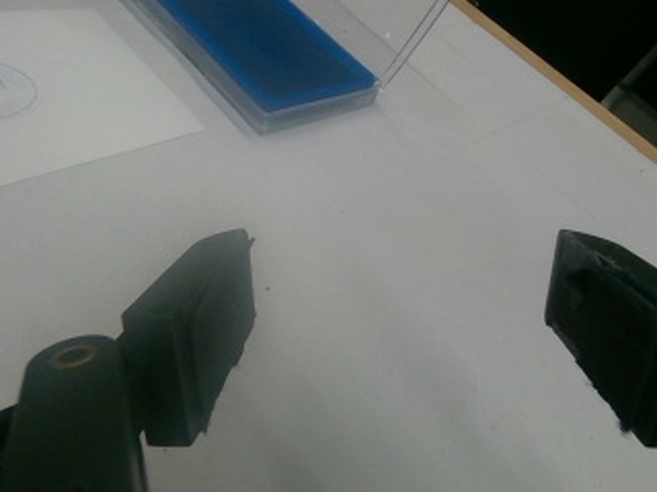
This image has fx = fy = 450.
Identify whichever of the spot at (206, 124) and the spot at (237, 425) lies farther from the camera.
Answer:
The spot at (206, 124) is deeper.
distance from camera to the spot at (5, 189)?
Answer:
Close to 16.7 centimetres.
Find the depth of the spot at (364, 72).
Answer:
Depth: 26.5 centimetres.
Out of the spot at (173, 181) and the spot at (44, 242), which one is the farther away?
Answer:
The spot at (173, 181) is farther.
distance from camera to the spot at (382, 408)?
Answer:
About 15.5 centimetres.
Can you measure the spot at (5, 189) to the spot at (173, 181)?
Answer:
Straight line: 5.6 centimetres.
What's the 3D distance the spot at (382, 408) to the spot at (44, 242)?
Answer:
Roughly 12.9 centimetres in a straight line.
